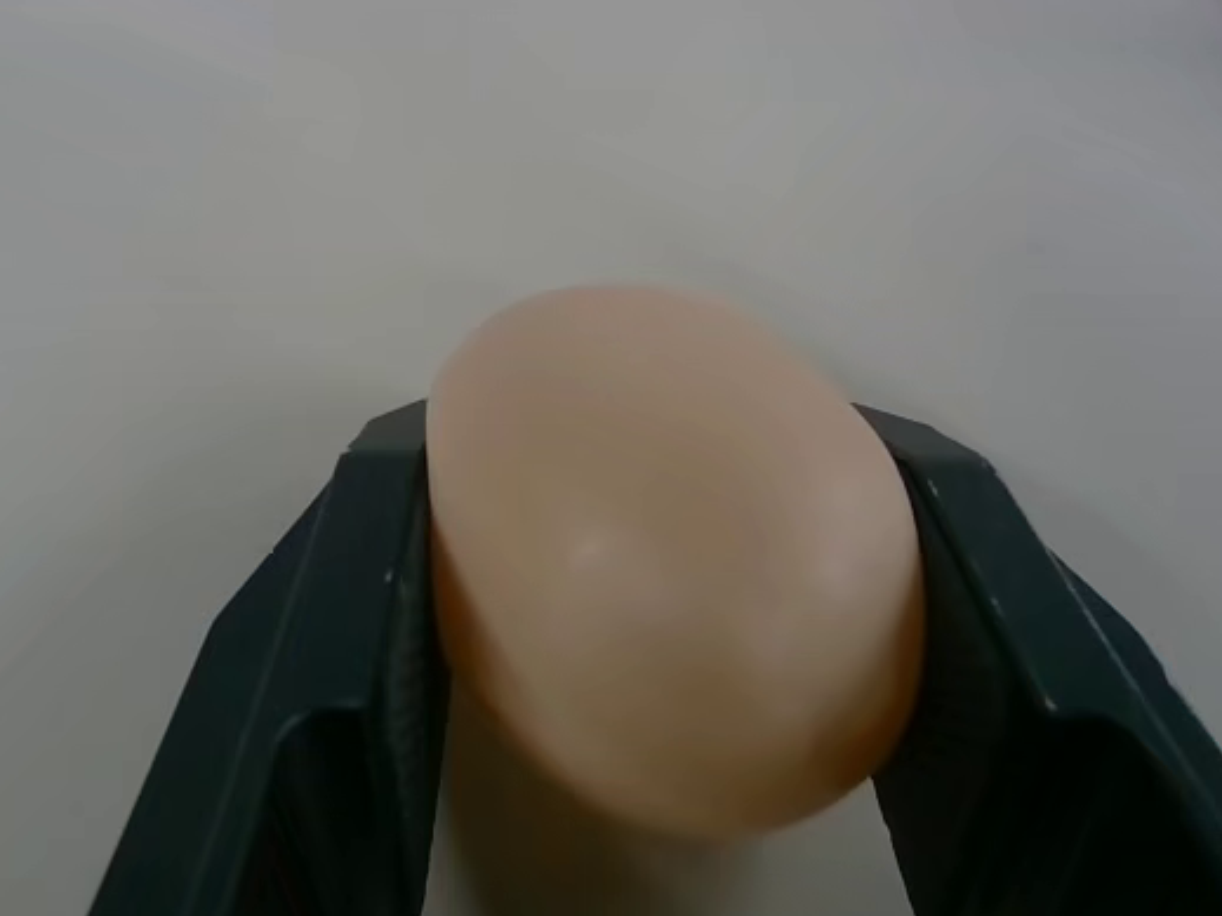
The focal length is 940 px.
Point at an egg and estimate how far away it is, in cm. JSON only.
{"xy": [676, 547], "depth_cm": 6.5}
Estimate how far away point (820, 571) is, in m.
0.065
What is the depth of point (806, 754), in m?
0.063
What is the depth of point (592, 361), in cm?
7.5
